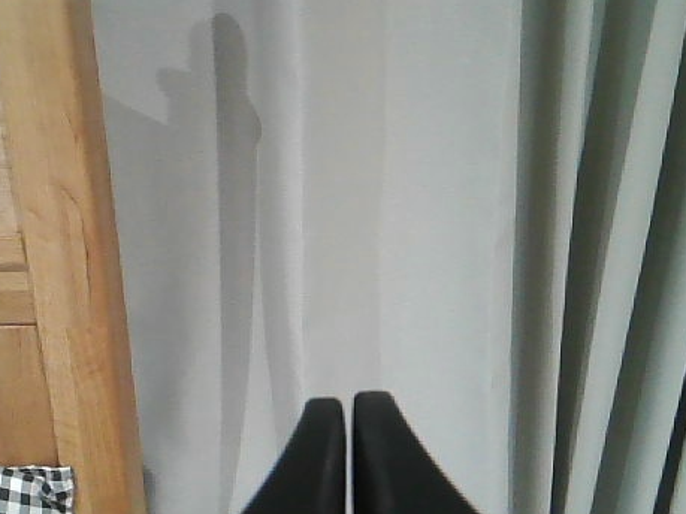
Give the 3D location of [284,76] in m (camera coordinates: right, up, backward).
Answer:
(-0.053, 0.165, -0.680)

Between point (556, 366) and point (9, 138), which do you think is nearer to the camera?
point (9, 138)

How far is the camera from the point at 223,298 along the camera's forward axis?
2.622ft

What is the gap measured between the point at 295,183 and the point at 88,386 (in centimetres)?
26.4

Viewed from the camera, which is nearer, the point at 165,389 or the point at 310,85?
the point at 310,85

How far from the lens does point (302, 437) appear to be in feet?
0.330

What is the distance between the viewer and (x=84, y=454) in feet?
2.292

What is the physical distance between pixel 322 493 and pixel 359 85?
655mm

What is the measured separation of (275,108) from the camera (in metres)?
0.686

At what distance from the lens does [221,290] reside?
31.38 inches

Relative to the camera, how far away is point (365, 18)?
700 mm

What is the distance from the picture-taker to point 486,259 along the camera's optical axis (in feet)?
2.489

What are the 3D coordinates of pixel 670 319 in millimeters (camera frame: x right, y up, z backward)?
(391, -74, -890)

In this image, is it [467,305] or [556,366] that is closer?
[467,305]

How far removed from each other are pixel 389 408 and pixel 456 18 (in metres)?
0.646

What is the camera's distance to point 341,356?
2.510 feet

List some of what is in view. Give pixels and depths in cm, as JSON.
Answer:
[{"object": "bedpost", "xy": [68, 278], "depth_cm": 63.9}]

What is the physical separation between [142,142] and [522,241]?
0.433m
